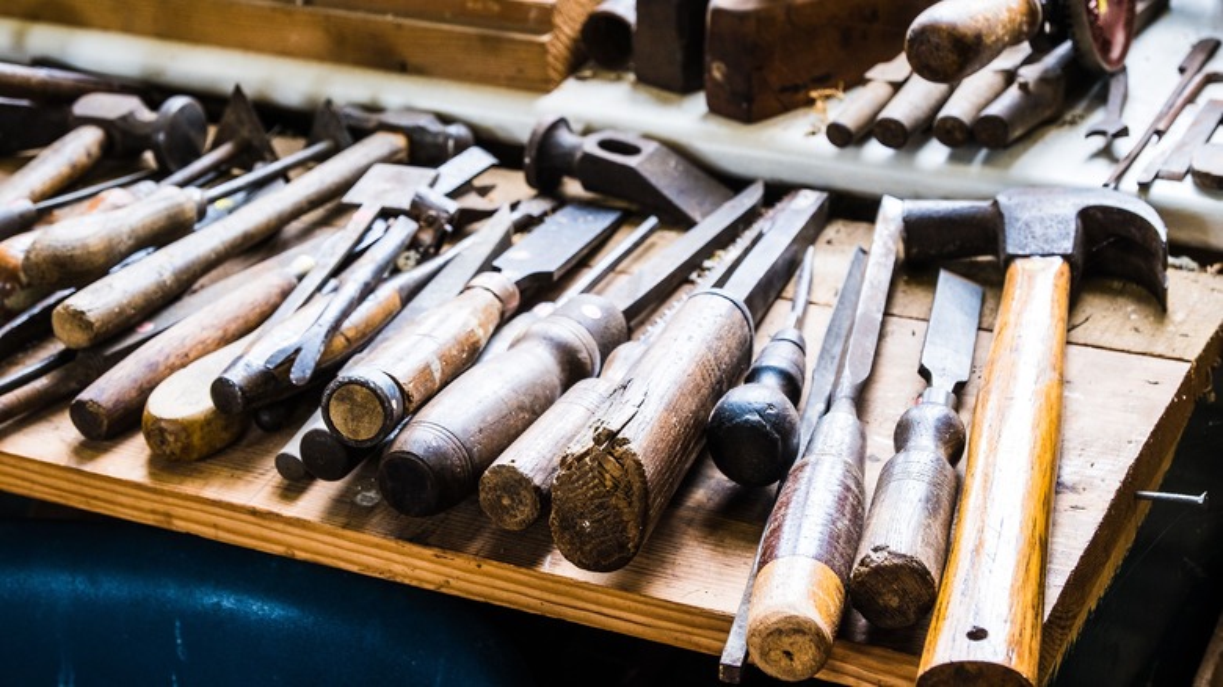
would the tool laid flat located at (535,374) be more than 1 cm across
Write 1 for yes and 0 for no.
1
which of the dark brown handle located at (212,245) and the wide chisel located at (823,497) does the camera see from farther away
dark brown handle
wondering how long the hammer head located at (1046,232) is
Give it in cm. Number only.
14.6
